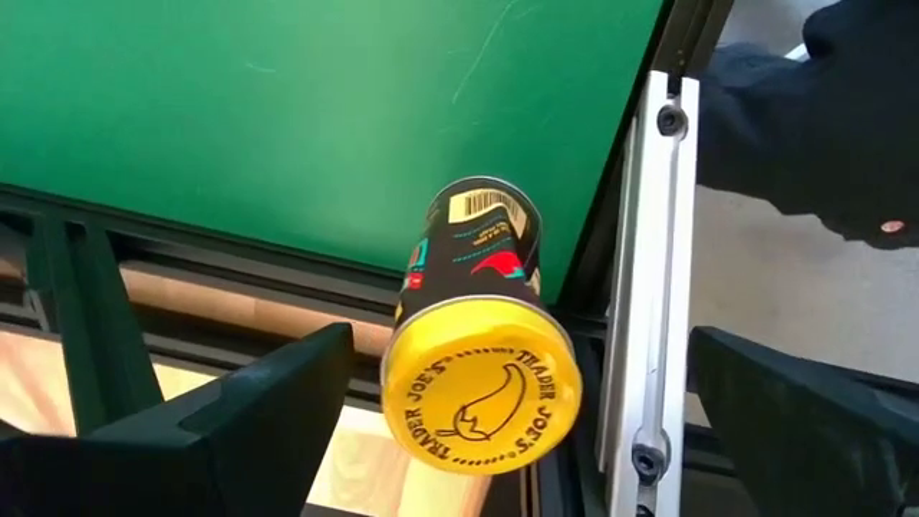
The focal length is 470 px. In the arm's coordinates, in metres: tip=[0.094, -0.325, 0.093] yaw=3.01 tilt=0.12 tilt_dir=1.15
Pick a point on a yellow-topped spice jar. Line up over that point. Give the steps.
Yellow-topped spice jar: pixel (477, 338)
Spot straight below the gripper: (506, 344)
Offset right in the image ≈ -0.007 m
Offset up in the image ≈ 0.007 m
Image right, in the arm's axes = (cos(yaw), sin(yaw)) = (cos(3.01), sin(3.01)) = (-0.991, 0.131)
Image up, in the arm's axes = (-sin(yaw), cos(yaw)) = (-0.131, -0.991)
Move = offset right × image right + offset up × image up = -0.007 × (-0.991, 0.131) + 0.007 × (-0.131, -0.991) = (0.006, -0.008) m
New position = tip + move = (0.094, -0.325) + (0.006, -0.008) = (0.100, -0.333) m
Length of the move = √(0.006² + (-0.008)²) = 0.010 m
Lined up before moving (within 0.02 m)? 0.010 < 0.02, so yes
